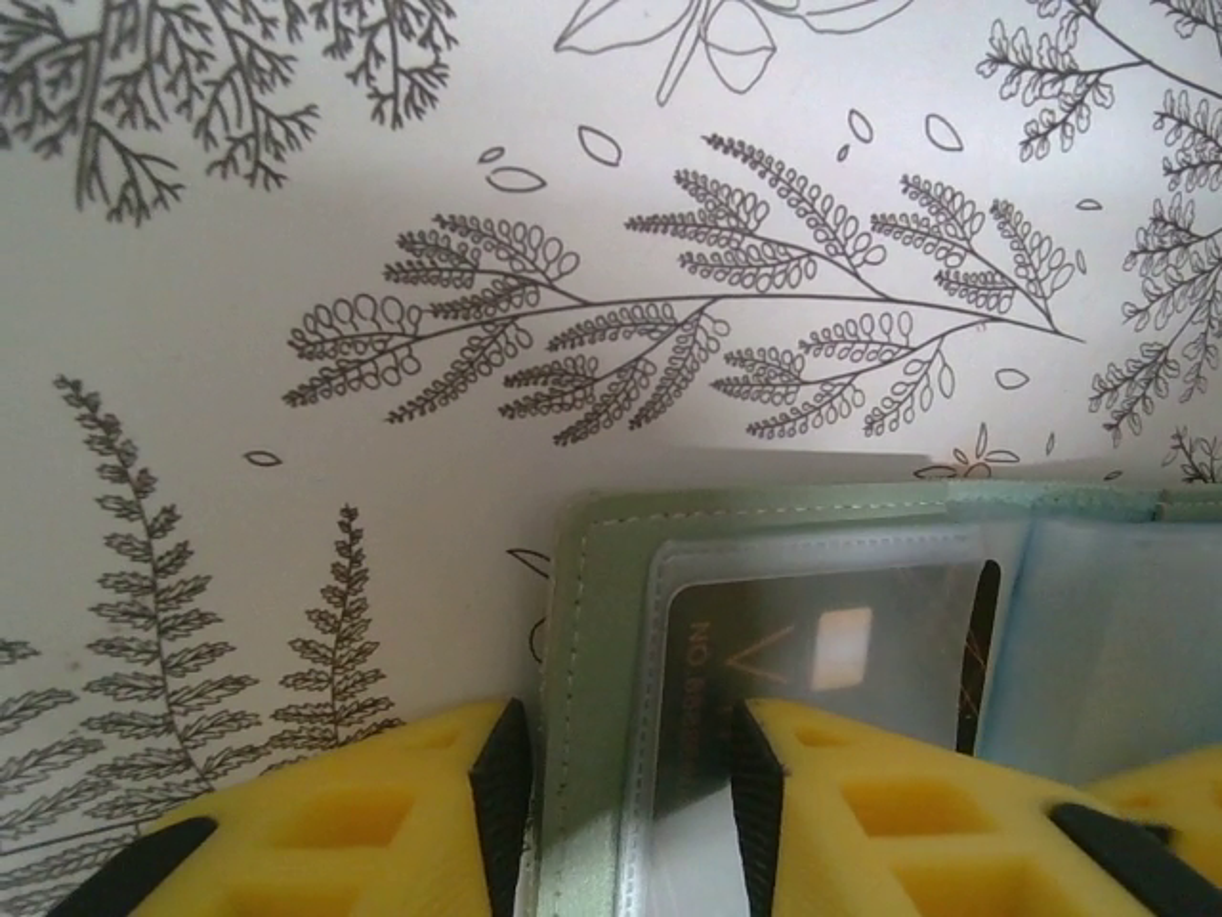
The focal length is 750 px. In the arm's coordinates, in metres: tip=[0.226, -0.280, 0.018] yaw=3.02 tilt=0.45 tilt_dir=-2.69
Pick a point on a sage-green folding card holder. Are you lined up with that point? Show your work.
Sage-green folding card holder: pixel (625, 549)
Where the gripper would land: (631, 732)
Offset right in the image ≈ -0.001 m
Offset up in the image ≈ 0.024 m
Image right, in the arm's axes = (cos(yaw), sin(yaw)) = (cos(3.02), sin(3.02)) = (-0.993, 0.121)
Image up, in the arm's axes = (-sin(yaw), cos(yaw)) = (-0.121, -0.993)
Move = offset right * image right + offset up * image up = -0.001 * (-0.993, 0.121) + 0.024 * (-0.121, -0.993) = (-0.002, -0.024) m
Goal = tip + move = (0.226, -0.280) + (-0.002, -0.024) = (0.224, -0.304) m
Distance to move = sqrt((-0.002)^2 + (-0.024)^2) = 0.024 m
Lined up (within 0.02 m)? 0.024 >= 0.02, so no
